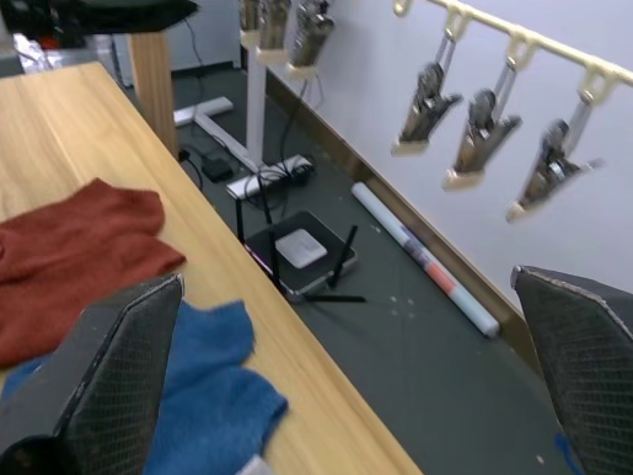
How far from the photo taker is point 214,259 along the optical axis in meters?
0.445

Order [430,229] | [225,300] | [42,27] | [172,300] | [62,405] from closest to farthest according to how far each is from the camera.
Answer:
1. [62,405]
2. [172,300]
3. [42,27]
4. [225,300]
5. [430,229]

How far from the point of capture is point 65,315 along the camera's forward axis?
1.224ft

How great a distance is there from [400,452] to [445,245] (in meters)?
1.074

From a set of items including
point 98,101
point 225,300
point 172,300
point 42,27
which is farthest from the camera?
point 98,101

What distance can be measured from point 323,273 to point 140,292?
1196mm

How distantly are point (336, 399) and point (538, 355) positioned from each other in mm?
288

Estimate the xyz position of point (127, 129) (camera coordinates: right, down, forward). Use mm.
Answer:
(-228, -129, 569)

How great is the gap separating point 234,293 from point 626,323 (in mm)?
371

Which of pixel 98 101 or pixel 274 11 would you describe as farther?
pixel 98 101

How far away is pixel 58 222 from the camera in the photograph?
17.47 inches

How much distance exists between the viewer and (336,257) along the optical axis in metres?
1.323

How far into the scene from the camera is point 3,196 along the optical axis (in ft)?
1.538

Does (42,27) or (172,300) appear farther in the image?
(42,27)

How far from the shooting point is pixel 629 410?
7.0cm

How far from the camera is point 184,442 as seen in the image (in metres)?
0.318

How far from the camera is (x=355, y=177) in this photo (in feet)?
5.420

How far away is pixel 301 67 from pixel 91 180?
26.7cm

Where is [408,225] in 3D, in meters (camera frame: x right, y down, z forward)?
(0.281, -0.035, 1.467)

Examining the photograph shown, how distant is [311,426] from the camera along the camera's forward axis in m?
0.345

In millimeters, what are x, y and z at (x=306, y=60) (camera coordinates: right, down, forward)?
(-8, -138, 373)

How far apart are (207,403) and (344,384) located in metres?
0.104

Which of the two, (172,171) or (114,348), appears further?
(172,171)
